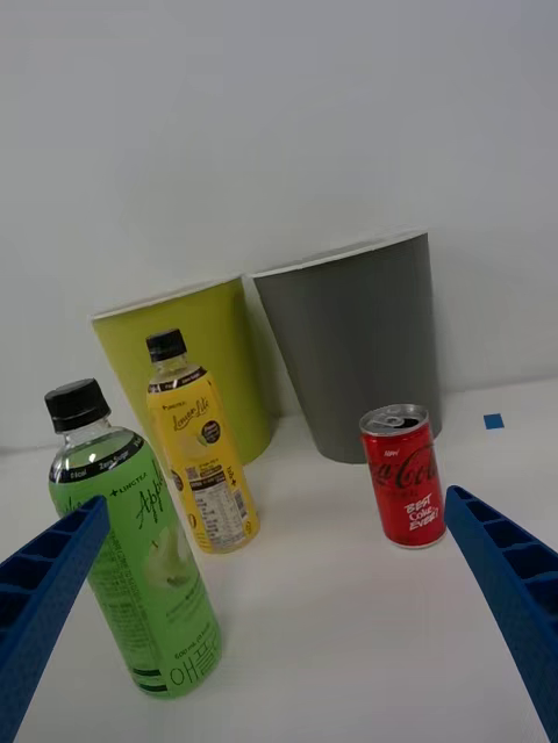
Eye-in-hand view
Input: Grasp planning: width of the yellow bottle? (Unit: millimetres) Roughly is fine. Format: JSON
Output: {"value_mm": 58}
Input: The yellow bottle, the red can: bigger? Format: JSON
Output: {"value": "yellow bottle"}
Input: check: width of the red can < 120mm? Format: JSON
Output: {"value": true}
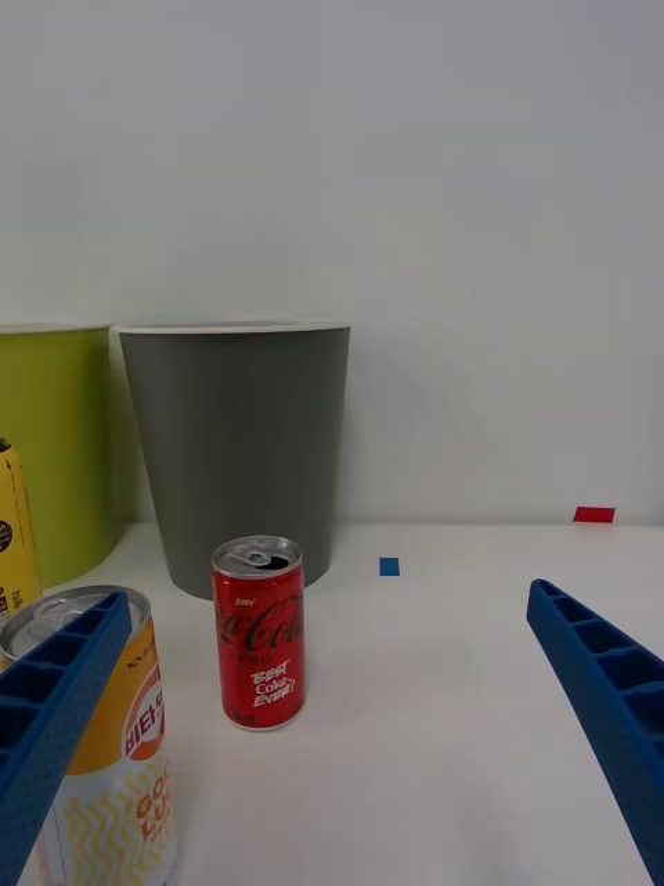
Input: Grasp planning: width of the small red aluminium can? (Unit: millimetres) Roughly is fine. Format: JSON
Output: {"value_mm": 49}
